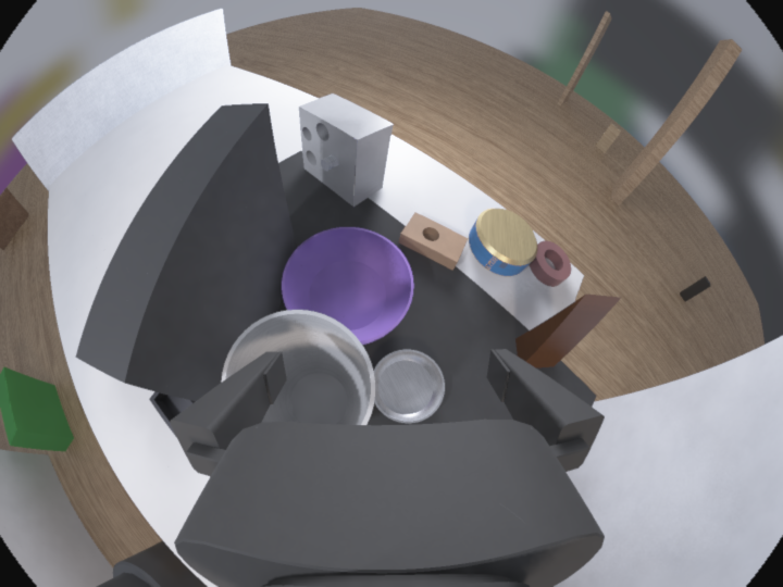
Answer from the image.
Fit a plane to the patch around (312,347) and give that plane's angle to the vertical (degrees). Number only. 6
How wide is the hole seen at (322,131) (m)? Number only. 0.024
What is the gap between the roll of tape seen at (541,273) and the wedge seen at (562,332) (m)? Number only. 0.073
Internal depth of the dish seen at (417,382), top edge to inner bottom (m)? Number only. 0.011
